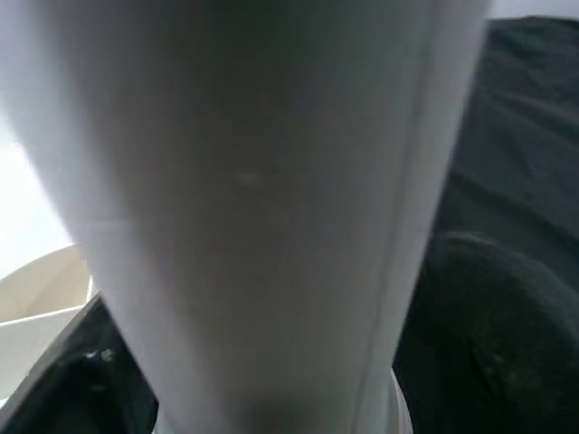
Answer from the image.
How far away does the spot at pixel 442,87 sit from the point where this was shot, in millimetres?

approximately 78 mm

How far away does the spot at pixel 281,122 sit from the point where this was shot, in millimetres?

approximately 65 mm

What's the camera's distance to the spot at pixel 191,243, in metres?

approximately 0.068 m

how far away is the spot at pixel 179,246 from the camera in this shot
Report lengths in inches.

approximately 2.7 in

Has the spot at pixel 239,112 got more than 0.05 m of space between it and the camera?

yes

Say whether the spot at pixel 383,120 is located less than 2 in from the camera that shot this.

no

